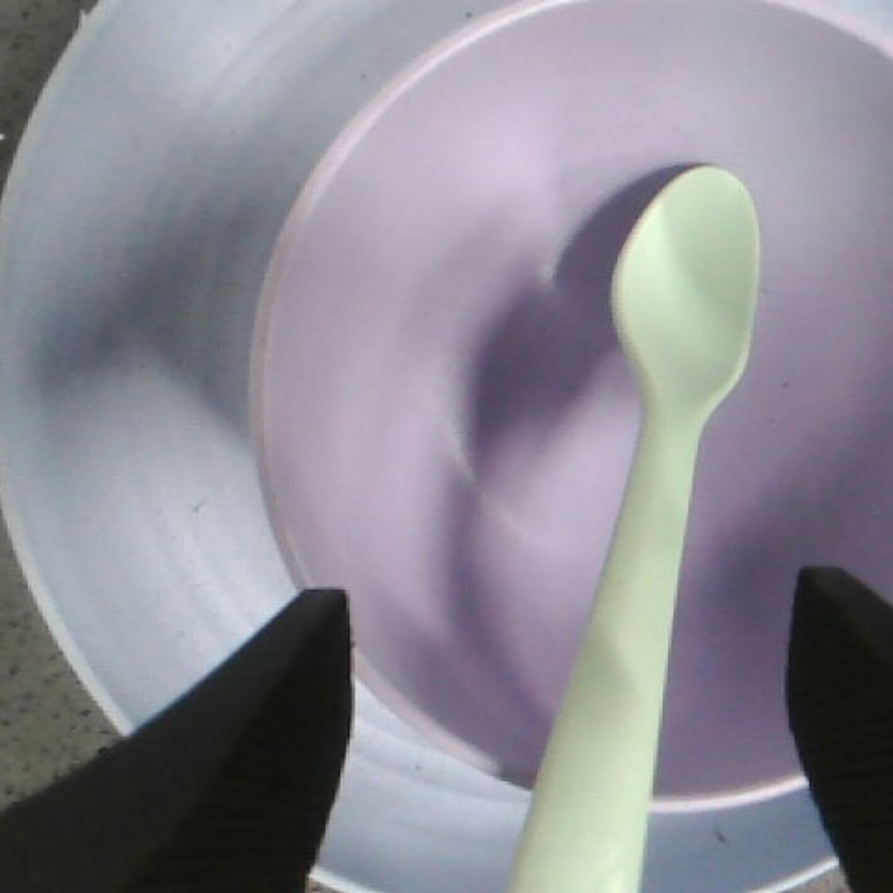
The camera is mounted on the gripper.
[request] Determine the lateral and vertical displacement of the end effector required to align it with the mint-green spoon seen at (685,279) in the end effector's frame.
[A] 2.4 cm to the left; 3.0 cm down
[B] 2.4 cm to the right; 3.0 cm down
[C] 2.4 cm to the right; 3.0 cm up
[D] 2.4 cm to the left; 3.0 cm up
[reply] C
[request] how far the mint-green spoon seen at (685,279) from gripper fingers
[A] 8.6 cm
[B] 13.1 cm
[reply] A
